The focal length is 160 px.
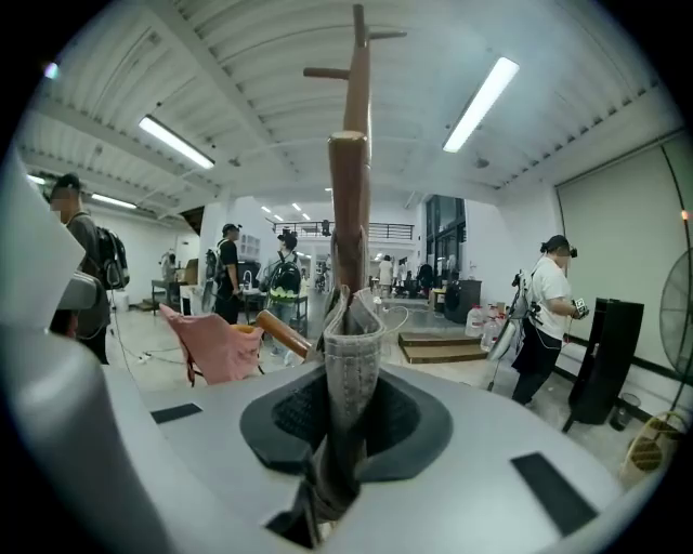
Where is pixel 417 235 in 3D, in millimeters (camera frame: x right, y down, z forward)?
(3114, -1944, 6874)

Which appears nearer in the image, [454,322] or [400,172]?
[400,172]

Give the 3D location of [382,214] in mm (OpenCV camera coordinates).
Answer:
(1577, -2890, 7021)

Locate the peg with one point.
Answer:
(350, 206)

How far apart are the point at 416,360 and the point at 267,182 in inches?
171.44

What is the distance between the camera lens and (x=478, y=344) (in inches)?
92.46

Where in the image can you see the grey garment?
(350,356)

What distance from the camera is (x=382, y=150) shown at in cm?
220.3

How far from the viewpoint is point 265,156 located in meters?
2.269

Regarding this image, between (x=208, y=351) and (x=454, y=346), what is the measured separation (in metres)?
3.319

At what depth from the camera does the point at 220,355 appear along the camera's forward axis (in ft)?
3.325

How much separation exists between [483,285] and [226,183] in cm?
651.3

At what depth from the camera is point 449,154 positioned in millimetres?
1992

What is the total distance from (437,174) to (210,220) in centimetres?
522.7

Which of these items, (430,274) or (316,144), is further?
(430,274)

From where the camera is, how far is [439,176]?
2.664 meters

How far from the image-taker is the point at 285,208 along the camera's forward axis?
5.988 meters

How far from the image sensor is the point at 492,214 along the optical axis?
291.6cm

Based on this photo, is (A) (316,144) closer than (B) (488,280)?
Yes
